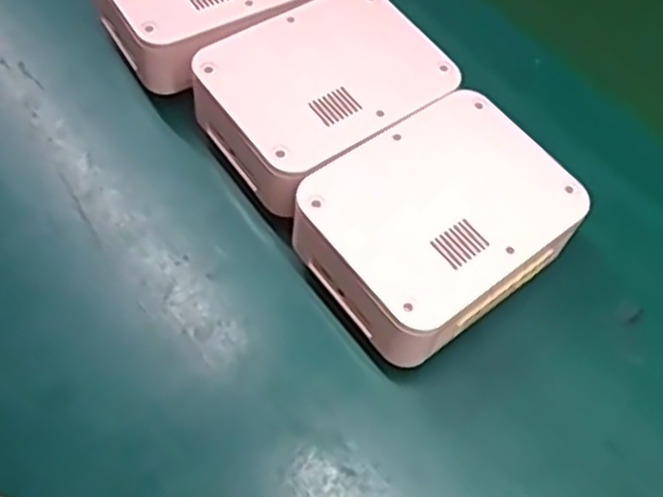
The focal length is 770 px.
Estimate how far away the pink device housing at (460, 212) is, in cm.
40.1
